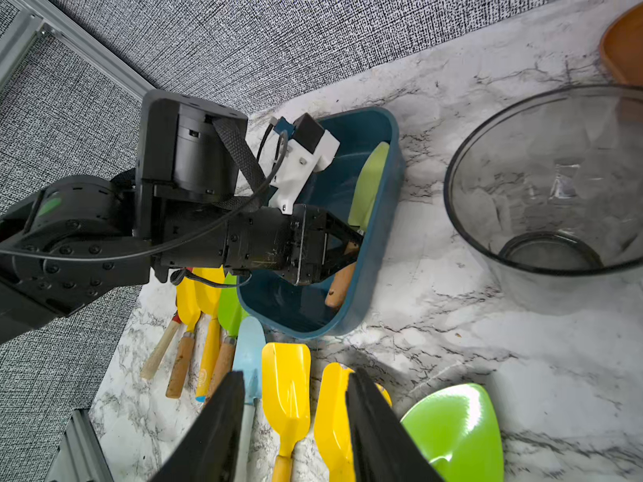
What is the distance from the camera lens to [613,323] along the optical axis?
0.668ft

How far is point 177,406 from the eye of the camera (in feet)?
1.335

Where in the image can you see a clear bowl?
(566,187)

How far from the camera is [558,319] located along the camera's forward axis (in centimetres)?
21.8

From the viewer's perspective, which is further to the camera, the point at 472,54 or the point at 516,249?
the point at 472,54

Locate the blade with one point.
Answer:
[371,183]

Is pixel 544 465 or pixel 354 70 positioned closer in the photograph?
pixel 544 465

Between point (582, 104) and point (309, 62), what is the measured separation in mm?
440

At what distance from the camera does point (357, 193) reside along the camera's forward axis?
30.9 centimetres

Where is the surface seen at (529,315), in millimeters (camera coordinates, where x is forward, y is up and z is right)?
(228, -53, 158)

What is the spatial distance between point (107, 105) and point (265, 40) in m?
0.468

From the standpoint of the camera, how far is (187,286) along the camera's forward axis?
0.471 m

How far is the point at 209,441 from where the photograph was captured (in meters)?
0.064

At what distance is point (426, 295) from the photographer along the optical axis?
272 mm

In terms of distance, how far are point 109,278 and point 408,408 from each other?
25.4 cm

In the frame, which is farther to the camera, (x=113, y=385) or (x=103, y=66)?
(x=103, y=66)

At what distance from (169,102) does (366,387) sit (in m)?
0.160

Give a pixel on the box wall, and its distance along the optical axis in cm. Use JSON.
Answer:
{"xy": [319, 332], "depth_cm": 25.0}

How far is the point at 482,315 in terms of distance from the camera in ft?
0.801

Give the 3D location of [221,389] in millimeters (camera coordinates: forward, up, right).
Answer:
(81, -42, -31)
